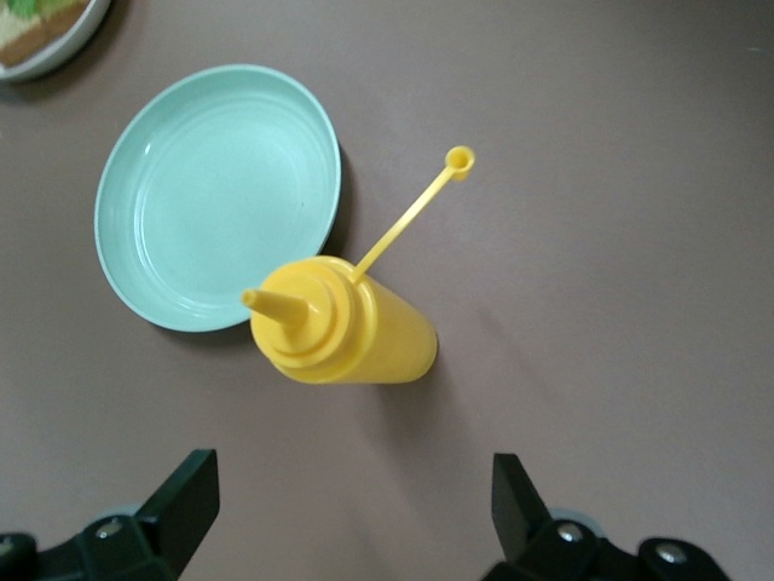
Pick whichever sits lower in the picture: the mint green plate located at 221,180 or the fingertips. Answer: The fingertips.
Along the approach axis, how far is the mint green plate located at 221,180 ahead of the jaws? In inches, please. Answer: Approx. 8.2 inches.
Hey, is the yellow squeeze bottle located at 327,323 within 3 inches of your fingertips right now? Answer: Yes.
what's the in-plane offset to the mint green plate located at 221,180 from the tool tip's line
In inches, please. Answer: Left: 4.5 inches, up: 4.8 inches.
